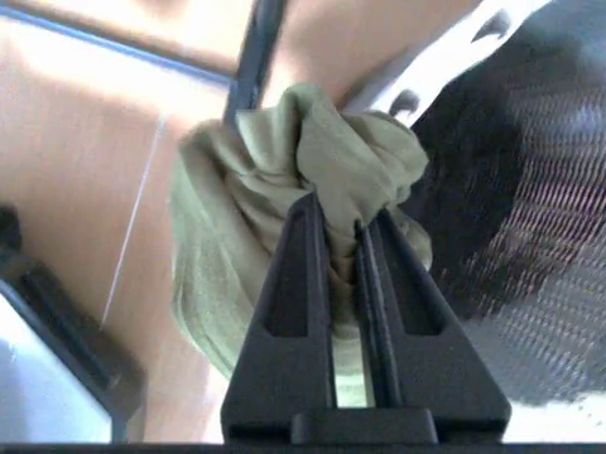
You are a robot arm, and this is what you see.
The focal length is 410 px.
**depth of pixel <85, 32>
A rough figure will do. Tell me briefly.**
Seen from the camera, pixel <85, 32> lies at a depth of 0.49 metres.

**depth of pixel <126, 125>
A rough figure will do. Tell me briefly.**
Seen from the camera, pixel <126, 125> lies at a depth of 0.52 metres.

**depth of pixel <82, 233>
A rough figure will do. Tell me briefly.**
Seen from the camera, pixel <82, 233> lies at a depth of 0.55 metres.

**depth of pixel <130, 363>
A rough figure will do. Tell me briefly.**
Seen from the camera, pixel <130, 363> lies at a depth of 0.59 metres.

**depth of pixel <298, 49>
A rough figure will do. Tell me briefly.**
Seen from the camera, pixel <298, 49> lies at a depth of 0.53 metres.

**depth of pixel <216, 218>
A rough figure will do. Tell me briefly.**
Seen from the camera, pixel <216, 218> lies at a depth of 0.13 metres.

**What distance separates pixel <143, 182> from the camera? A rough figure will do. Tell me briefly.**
The camera is separated from pixel <143, 182> by 0.54 metres.

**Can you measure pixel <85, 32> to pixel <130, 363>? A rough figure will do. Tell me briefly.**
Pixel <130, 363> lies at a distance from pixel <85, 32> of about 0.45 metres.

